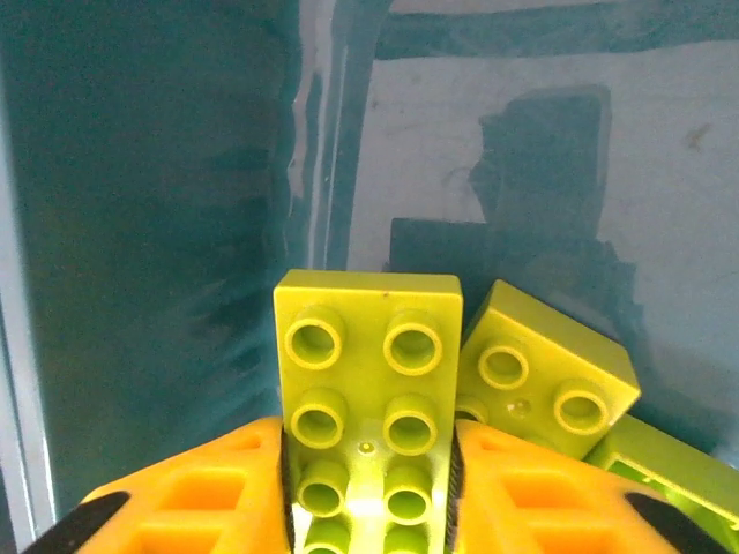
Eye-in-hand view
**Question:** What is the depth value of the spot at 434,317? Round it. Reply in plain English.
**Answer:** The spot at 434,317 sits 8 cm from the camera.

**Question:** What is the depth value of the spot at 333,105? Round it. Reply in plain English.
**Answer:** The spot at 333,105 sits 11 cm from the camera.

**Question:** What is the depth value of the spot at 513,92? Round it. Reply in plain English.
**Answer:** The spot at 513,92 sits 9 cm from the camera.

